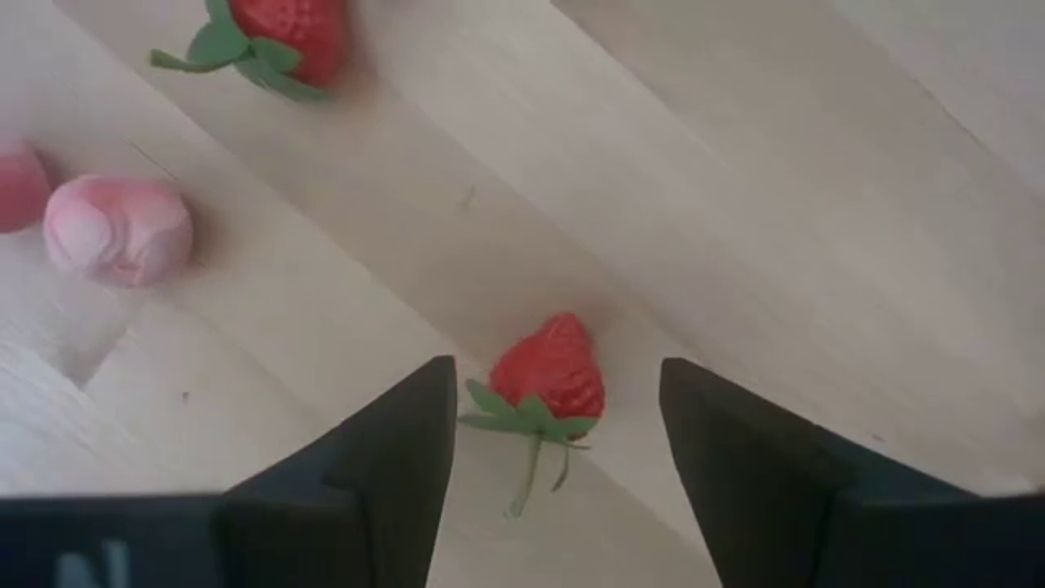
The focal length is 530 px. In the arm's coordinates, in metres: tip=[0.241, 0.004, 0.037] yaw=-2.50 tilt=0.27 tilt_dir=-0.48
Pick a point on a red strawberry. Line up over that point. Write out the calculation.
Red strawberry: pixel (551, 374)
Spot straight below the gripper: (575, 345)
Error right in the image ≈ -0.006 m
Error up in the image ≈ -0.007 m
Image right, in the arm's axes = (cos(yaw), sin(yaw)) = (cos(-2.50), sin(-2.50)) = (-0.801, -0.598)
Image up, in the arm's axes = (-sin(yaw), cos(yaw)) = (0.598, -0.801)
Move = error right * image right + error up * image up = -0.006 * (-0.801, -0.598) + (-0.007) * (0.598, -0.801) = (0.001, 0.009) m
Target = tip + move = (0.241, 0.004) + (0.001, 0.009) = (0.242, 0.013) m
Distance to move = sqrt(0.001^2 + 0.009^2) = 0.009 m
Lined up already (within 0.02 m)? 0.009 < 0.02, so yes
